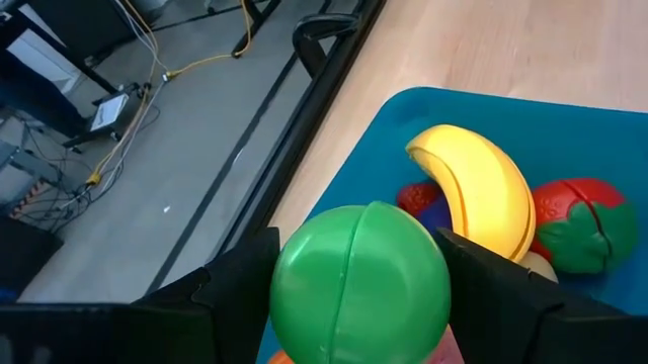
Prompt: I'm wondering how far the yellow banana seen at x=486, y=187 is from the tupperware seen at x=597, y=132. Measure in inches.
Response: About 1.8 in

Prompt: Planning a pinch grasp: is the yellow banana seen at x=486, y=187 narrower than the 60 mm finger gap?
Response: Yes

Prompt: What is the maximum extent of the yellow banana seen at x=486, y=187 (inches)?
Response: About 3.0 in

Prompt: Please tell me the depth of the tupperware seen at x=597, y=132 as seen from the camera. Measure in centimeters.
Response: About 12.9 cm

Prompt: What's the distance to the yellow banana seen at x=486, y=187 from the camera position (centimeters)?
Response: About 14.0 cm

